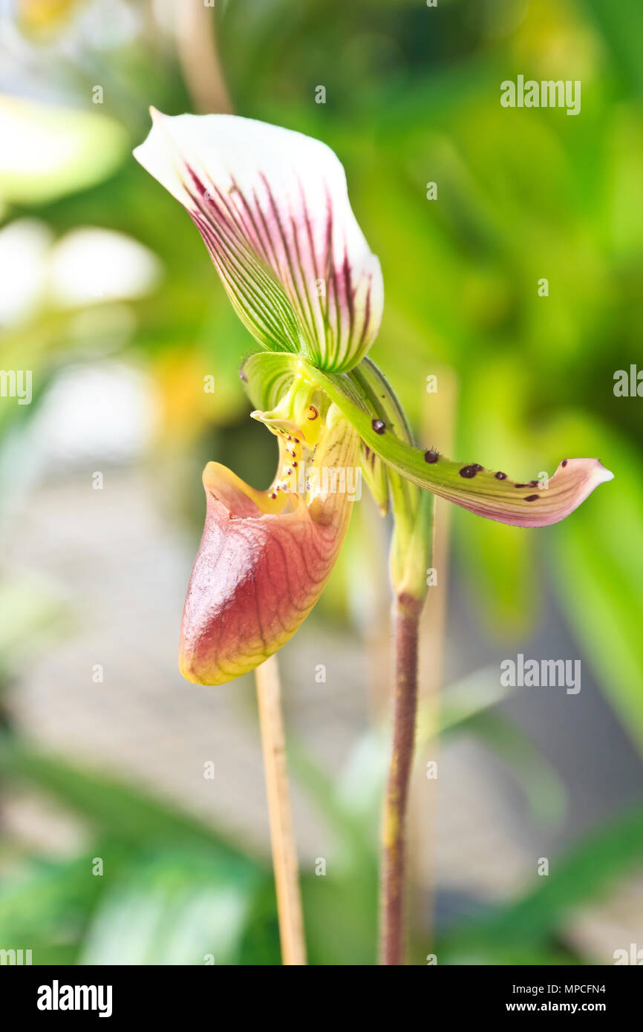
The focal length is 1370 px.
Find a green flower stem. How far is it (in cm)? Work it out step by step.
Position in the image: (405, 719)
Edges: (388, 963), (417, 497)
Apparent size = √((417 - 388)² + (963 - 497)²) = 467 px
Actual size ≈ 7.9 cm
Depth = focal length · actual size / apparent size = 1370 · 7.9 / 467 = 23.2 cm
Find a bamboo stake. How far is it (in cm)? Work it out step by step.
Position in the image: (280, 814)
Edges: (267, 661), (295, 962)
Apparent size = √((295 - 267)² + (962 - 661)²) = 302 px
Actual size ≈ 5.3 cm
Depth = focal length · actual size / apparent size = 1370 · 5.3 / 302 = 24.0 cm
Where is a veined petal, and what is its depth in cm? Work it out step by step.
Position in the image: (471, 473)
Edges: (312, 373), (576, 508)
Apparent size = √((576 - 312)² + (508 - 373)²) = 297 px
Actual size ≈ 4.8 cm
Depth = focal length · actual size / apparent size = 1370 · 4.8 / 297 = 22.1 cm
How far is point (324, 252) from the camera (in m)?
0.22
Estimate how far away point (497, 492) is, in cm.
22.3
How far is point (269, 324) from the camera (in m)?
0.24
